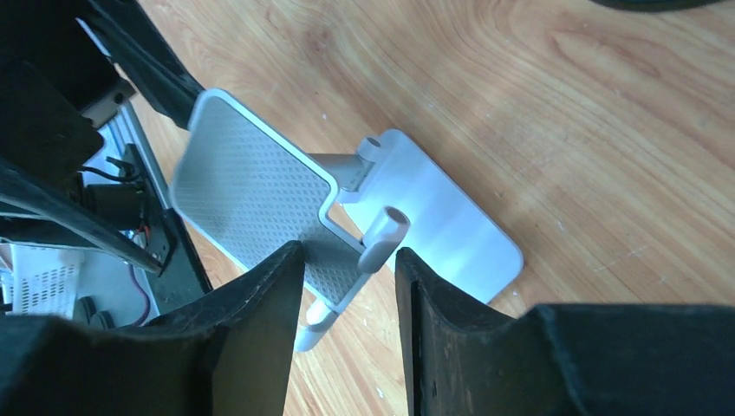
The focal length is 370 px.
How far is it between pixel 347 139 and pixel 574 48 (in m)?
0.14

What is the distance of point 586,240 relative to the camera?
0.16m

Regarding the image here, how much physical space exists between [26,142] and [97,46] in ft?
0.17

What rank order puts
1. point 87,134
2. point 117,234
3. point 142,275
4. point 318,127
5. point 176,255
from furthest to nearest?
point 142,275 → point 176,255 → point 318,127 → point 87,134 → point 117,234

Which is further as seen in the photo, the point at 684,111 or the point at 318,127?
the point at 318,127

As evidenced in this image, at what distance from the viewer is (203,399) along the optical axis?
0.200 feet

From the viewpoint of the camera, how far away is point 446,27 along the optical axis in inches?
8.04

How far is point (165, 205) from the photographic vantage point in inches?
18.55

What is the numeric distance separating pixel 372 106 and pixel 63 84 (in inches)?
6.29

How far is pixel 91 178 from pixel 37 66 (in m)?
0.45

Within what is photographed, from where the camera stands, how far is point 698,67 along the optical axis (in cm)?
13.7

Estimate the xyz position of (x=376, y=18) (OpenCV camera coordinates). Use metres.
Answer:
(0.008, -0.119, 0.236)

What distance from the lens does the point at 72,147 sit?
0.565 ft

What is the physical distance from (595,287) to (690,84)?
3.45 inches

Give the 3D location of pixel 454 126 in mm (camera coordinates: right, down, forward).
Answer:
(50, -44, 204)

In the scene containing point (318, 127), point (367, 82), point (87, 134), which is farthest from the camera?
point (318, 127)

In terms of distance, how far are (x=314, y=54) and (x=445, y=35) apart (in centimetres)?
11.1

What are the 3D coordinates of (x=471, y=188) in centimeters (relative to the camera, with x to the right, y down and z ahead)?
(5.7, -0.9, 19.9)

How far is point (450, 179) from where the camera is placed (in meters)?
0.20

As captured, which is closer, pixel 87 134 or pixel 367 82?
pixel 87 134

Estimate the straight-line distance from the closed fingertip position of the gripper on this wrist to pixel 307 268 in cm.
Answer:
1.8

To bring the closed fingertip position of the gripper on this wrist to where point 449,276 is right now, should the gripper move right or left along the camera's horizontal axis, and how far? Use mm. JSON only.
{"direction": "right", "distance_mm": 53}

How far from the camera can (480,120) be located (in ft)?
0.64

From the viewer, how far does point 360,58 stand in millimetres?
246

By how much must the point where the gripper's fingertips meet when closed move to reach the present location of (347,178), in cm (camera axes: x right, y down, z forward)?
(-0.3, -3.4, 6.6)

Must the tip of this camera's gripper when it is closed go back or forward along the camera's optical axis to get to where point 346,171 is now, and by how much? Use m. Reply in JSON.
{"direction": "forward", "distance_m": 0.059}

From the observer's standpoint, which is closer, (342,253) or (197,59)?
(342,253)
